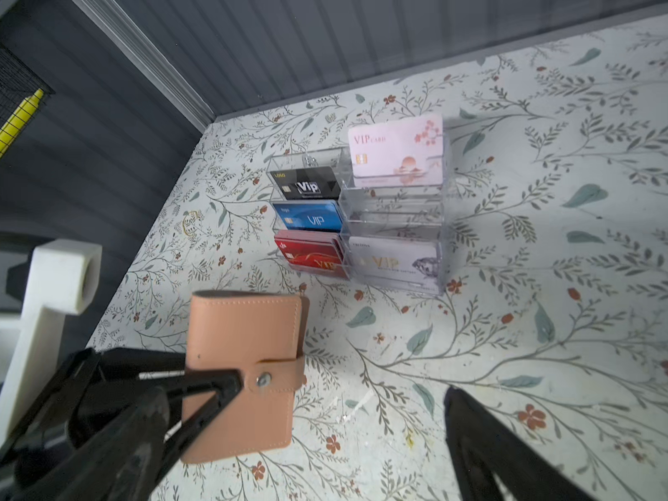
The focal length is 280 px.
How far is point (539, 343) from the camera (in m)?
0.222
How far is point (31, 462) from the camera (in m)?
0.121
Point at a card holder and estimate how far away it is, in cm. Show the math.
Pixel: (245, 327)
Edges: (238, 454), (250, 292)
Span in pixels = √((250 − 238)² + (454 − 292)²) = 162 px
Real span ≈ 10.3 cm
Distance from the camera = focal length × real span ÷ span in pixels = 280 × 10.3 ÷ 162 = 17.8 cm
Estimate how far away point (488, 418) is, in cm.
7.7
